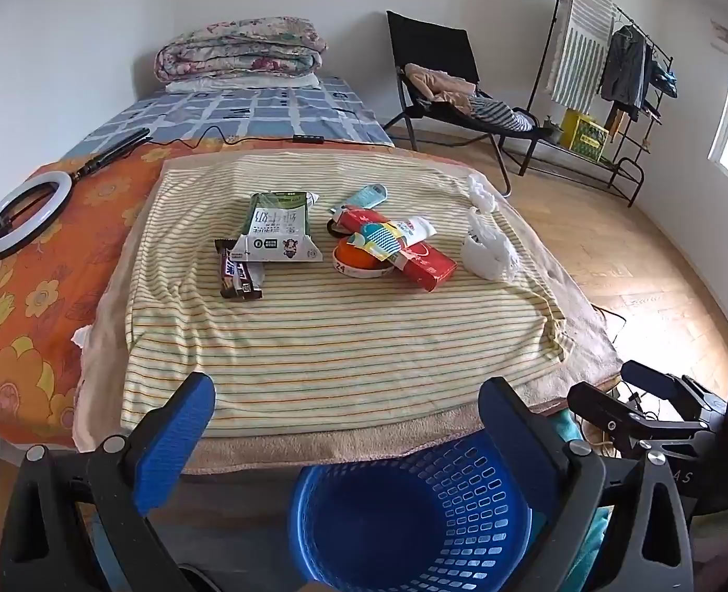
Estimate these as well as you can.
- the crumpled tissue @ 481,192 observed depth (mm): 519
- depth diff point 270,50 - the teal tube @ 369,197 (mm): 524
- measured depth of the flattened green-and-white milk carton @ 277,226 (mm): 338
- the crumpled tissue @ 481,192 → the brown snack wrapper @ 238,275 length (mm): 427
